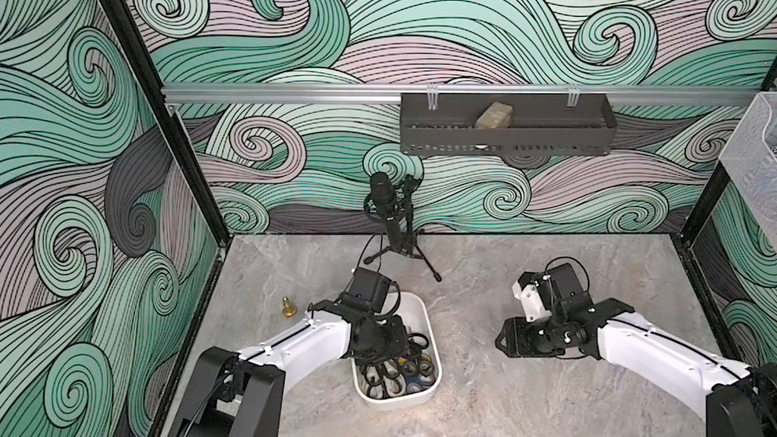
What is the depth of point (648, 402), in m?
0.947
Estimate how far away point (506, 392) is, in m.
0.965
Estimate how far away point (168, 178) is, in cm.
104.7
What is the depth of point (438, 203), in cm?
120.5
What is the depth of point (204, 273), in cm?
120.5
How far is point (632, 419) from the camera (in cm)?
92.6
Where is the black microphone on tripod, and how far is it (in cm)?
(390, 198), 98.2 cm
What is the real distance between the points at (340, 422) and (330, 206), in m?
0.554
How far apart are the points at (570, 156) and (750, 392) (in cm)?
72.6
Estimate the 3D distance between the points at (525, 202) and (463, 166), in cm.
19.5
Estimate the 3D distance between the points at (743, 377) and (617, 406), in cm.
47.7
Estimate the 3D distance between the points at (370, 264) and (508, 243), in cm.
34.7
